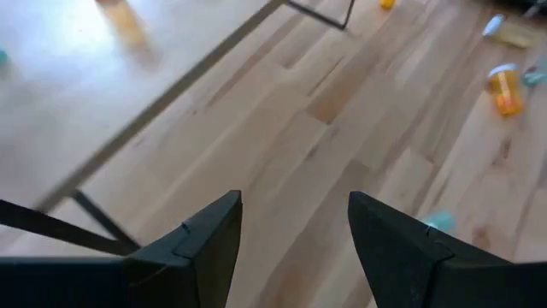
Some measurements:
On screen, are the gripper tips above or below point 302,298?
above
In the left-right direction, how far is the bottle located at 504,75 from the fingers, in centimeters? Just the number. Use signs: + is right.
27.9
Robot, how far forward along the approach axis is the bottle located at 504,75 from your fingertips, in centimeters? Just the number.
26.5
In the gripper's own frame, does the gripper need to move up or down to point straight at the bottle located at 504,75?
up
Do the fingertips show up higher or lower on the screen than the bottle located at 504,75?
lower
